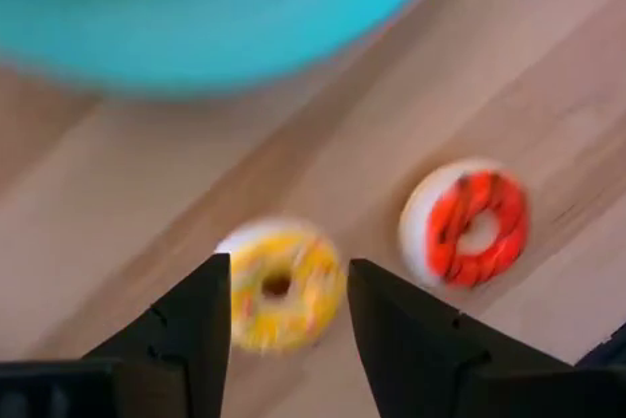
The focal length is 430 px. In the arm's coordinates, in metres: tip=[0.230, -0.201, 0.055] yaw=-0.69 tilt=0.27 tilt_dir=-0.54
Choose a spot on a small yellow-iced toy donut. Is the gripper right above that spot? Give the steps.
Small yellow-iced toy donut: pixel (280, 283)
Where the gripper would land: (261, 230)
Offset right in the image: about 0.005 m
Offset up in the image: about -0.019 m
Image right, in the arm's axes = (cos(yaw), sin(yaw)) = (cos(-0.69), sin(-0.69)) = (0.771, -0.637)
Image up, in the arm's axes = (-sin(yaw), cos(yaw)) = (0.637, 0.771)
Move = offset right * image right + offset up * image up = 0.005 * (0.771, -0.637) + (-0.019) * (0.637, 0.771) = (-0.008, -0.018) m
Goal = tip + move = (0.230, -0.201) + (-0.008, -0.018) = (0.222, -0.219) m
Distance to move = sqrt((-0.008)^2 + (-0.018)^2) = 0.01970 m
Lined up (within 0.02 m)? 0.01970 < 0.02, so yes
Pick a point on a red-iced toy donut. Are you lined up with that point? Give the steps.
Red-iced toy donut: pixel (464, 223)
Where the gripper would land: (261, 230)
Offset right in the image: about 0.072 m
Offset up in the image: about -0.003 m
Image right, in the arm's axes = (cos(yaw), sin(yaw)) = (cos(-0.69), sin(-0.69)) = (0.771, -0.637)
Image up, in the arm's axes = (-sin(yaw), cos(yaw)) = (0.637, 0.771)
Move = offset right * image right + offset up * image up = 0.072 * (0.771, -0.637) + (-0.003) * (0.637, 0.771) = (0.054, -0.048) m
Goal = tip + move = (0.230, -0.201) + (0.054, -0.048) = (0.284, -0.249) m
Distance to move = sqrt(0.054^2 + (-0.048)^2) = 0.072 m
Lined up (within 0.02 m)? 0.072 >= 0.02, so no
